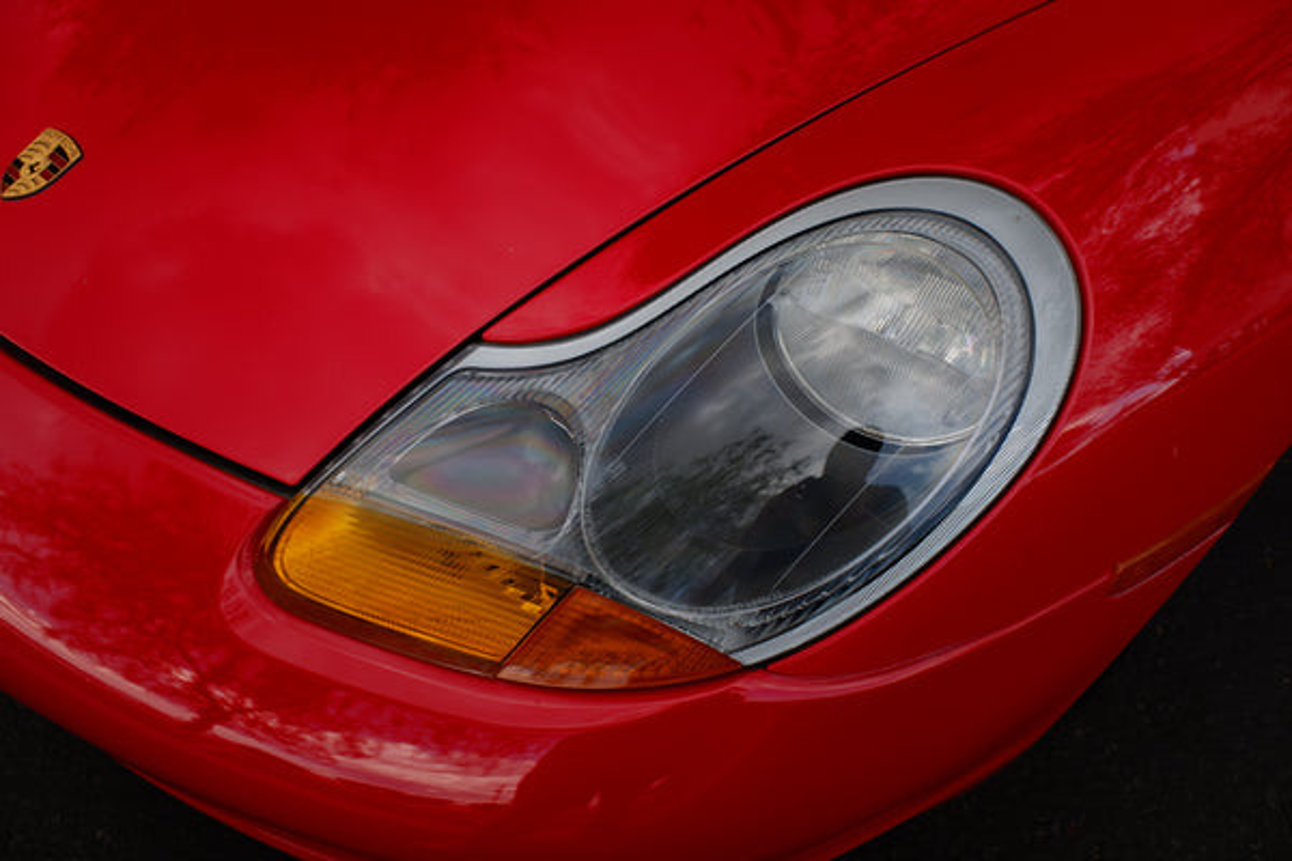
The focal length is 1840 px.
The clear headlight lens at column 703, row 450 sits 108.0 cm from the camera.
Taking depth into account, the amber turn signal lens at column 466, row 601 and the point at column 20, row 194 are 39.7 cm apart.
Along the camera's viewing axis, the point at column 250, row 577 is 107.2 cm out.
Along the camera's viewing axis, the amber turn signal lens at column 466, row 601 is 107.2 cm out.
